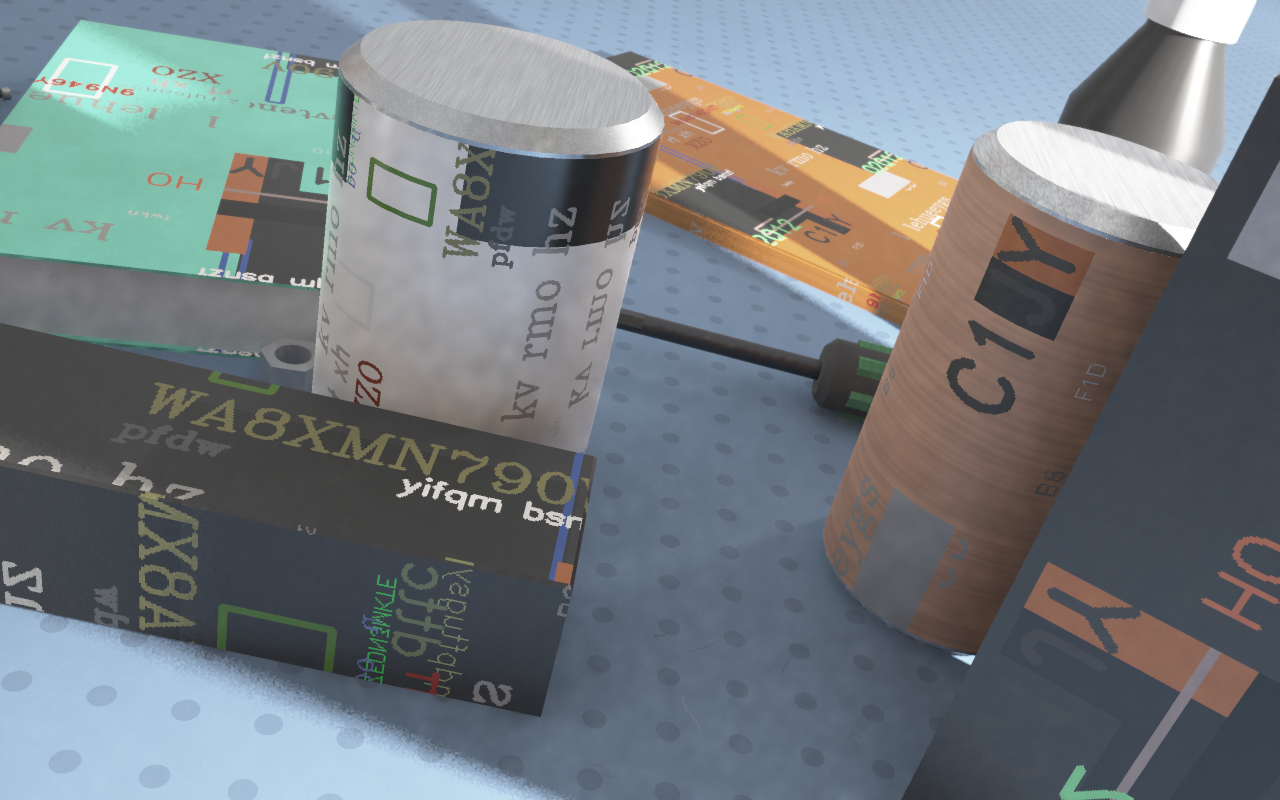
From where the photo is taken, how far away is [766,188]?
524 mm

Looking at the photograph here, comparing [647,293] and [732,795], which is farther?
[647,293]

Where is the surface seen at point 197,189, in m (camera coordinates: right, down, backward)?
(-0.138, -0.066, -0.366)

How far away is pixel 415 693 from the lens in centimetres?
25.1

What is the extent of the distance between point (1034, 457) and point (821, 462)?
0.343 feet

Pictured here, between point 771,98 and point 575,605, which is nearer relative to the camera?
point 575,605

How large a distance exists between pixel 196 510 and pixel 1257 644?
193 mm

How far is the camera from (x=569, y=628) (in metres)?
0.28

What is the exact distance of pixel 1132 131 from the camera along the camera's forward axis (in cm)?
37.4

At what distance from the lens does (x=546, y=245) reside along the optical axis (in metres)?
0.25

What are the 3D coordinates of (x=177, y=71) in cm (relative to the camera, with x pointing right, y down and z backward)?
(-17.5, -12.4, -44.3)

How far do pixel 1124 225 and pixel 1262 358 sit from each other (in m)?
0.07

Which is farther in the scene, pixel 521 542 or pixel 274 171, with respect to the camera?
pixel 274 171

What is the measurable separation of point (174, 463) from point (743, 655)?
0.449ft

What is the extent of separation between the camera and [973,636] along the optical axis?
0.29 m

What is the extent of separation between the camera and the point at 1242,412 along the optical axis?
181mm

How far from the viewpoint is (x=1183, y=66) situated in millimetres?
369
